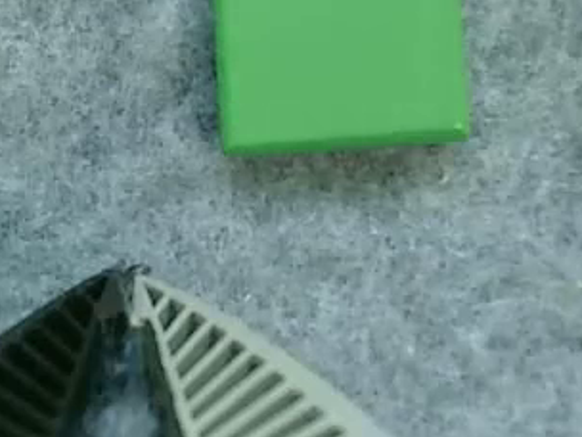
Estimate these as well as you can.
distant one of the spot at pixel column 429, row 234, the spot at pixel column 182, row 355: The spot at pixel column 429, row 234.
estimated 3D distance, the spot at pixel column 236, row 299 to the green square @ column 339, row 22: 4.4 centimeters.
camera depth of the green square @ column 339, row 22: 12.2 centimeters.
the spot at pixel column 6, row 242 depth (from camera): 13.1 centimeters.
the spot at pixel column 286, row 173 depth (from camera): 13.2 centimeters.
